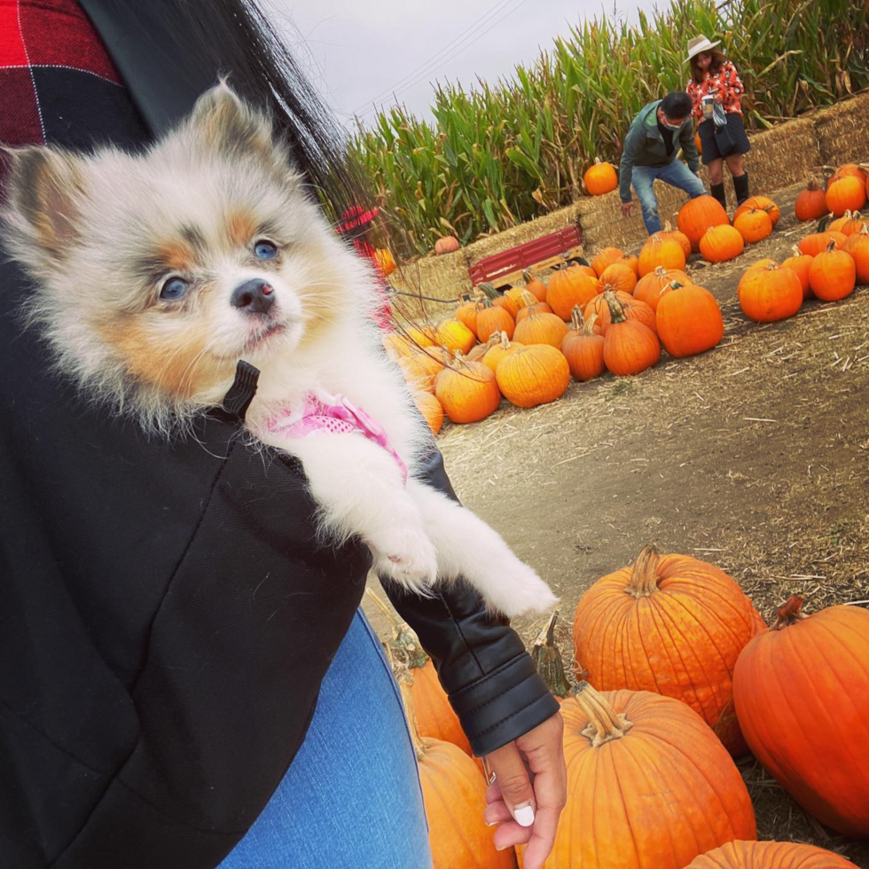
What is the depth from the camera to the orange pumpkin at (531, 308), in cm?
600.6
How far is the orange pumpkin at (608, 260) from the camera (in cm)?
680.1
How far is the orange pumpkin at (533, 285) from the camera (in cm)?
664.8
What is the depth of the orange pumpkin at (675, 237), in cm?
663.3
